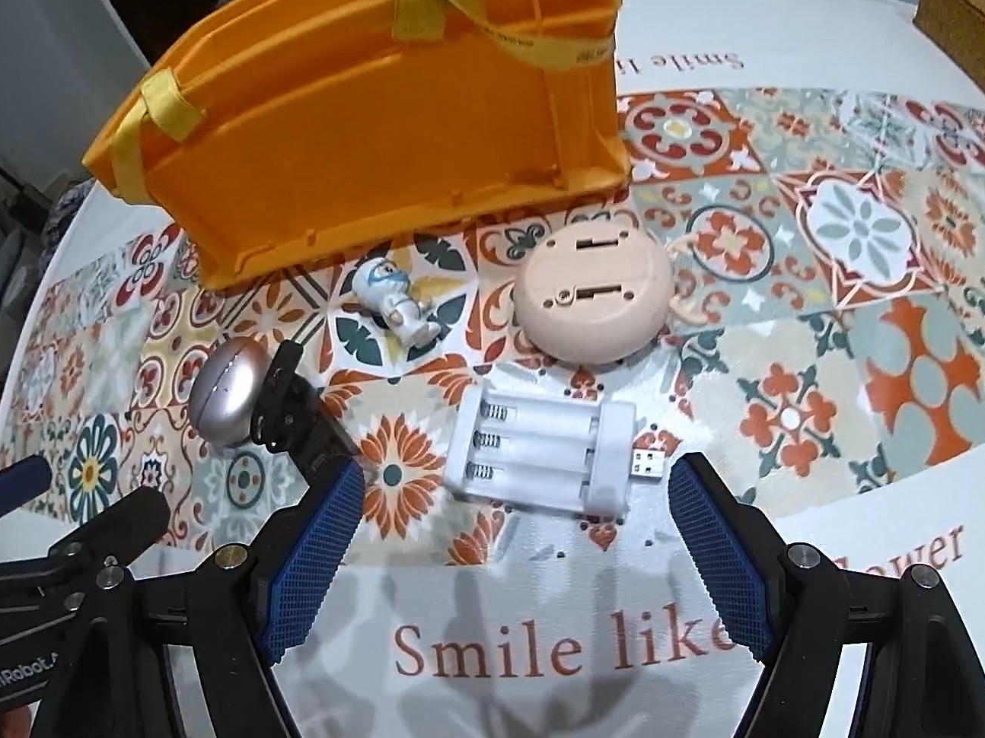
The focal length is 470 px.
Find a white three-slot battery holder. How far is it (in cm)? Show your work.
Pixel: (557, 453)
Endpoints: (549, 508), (563, 398)
Size in pixels = √((563 - 549)² + (508 - 398)²) = 111 px
Actual size ≈ 4.7 cm
Distance from the camera = focal length · actual size / size in pixels = 470 · 4.7 / 111 = 19.9 cm
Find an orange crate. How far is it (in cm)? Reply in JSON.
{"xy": [338, 135], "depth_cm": 20.3}
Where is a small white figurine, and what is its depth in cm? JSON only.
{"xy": [380, 285], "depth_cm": 22.0}
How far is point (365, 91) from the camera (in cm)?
18.0
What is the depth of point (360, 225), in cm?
26.3
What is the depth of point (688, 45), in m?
0.335
